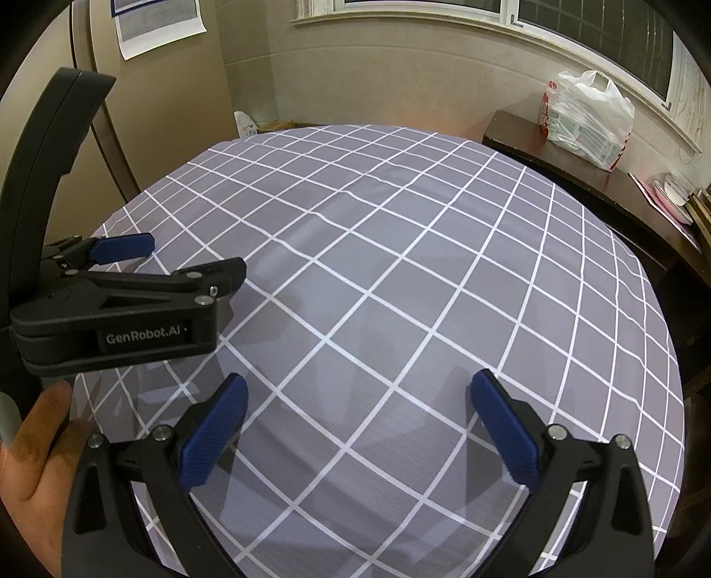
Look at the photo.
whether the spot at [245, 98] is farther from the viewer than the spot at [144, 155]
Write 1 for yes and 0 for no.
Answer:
1
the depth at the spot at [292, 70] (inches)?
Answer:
33
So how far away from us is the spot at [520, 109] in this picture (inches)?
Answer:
25
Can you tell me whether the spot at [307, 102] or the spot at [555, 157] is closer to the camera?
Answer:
spot at [555, 157]
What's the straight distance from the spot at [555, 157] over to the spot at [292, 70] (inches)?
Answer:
42
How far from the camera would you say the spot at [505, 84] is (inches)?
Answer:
23
